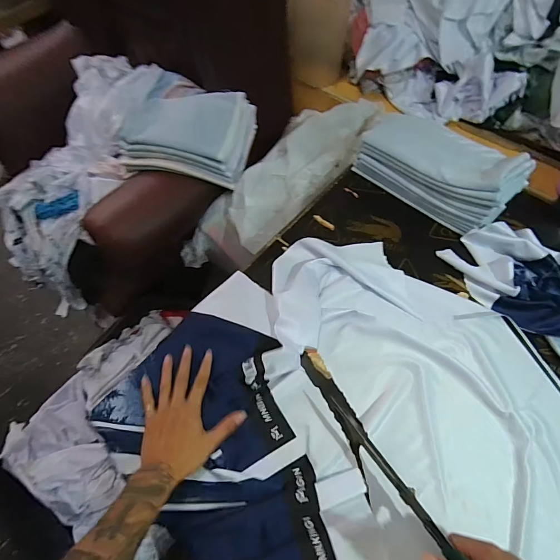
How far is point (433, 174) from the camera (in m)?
0.637
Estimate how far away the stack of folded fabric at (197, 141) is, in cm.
84.1
